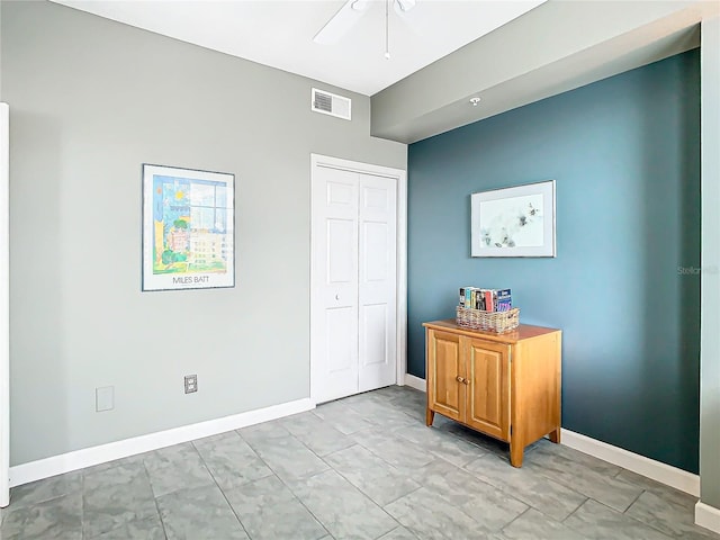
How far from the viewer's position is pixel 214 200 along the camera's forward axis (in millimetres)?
2822

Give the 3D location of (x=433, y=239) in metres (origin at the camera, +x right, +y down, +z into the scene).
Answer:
(0.68, -0.29, 3.71)

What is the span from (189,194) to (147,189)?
0.25 meters

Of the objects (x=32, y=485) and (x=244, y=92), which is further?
(x=244, y=92)

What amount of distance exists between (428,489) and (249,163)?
245 cm

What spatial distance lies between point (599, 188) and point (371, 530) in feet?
7.67

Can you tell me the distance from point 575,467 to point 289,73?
3.38 m

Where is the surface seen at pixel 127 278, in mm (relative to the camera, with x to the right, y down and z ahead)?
(-1458, 53, 2523)

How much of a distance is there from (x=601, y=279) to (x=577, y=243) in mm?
271

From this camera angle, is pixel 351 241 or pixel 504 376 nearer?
pixel 504 376

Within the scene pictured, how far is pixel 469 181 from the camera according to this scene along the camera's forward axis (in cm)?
335

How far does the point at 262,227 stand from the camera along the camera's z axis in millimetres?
3053

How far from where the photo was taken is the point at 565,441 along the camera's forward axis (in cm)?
270

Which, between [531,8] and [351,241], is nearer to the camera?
[531,8]

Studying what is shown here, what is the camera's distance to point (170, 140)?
105 inches

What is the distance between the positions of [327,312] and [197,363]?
1.14 metres

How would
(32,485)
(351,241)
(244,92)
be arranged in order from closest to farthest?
1. (32,485)
2. (244,92)
3. (351,241)

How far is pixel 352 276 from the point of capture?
12.0 ft

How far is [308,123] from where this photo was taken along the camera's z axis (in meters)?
3.28

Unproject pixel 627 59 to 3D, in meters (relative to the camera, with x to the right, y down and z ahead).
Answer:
(1.48, -1.17, 2.23)

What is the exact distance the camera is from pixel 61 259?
232 centimetres

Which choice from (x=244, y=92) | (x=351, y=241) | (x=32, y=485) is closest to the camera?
(x=32, y=485)

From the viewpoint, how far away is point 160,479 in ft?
7.44
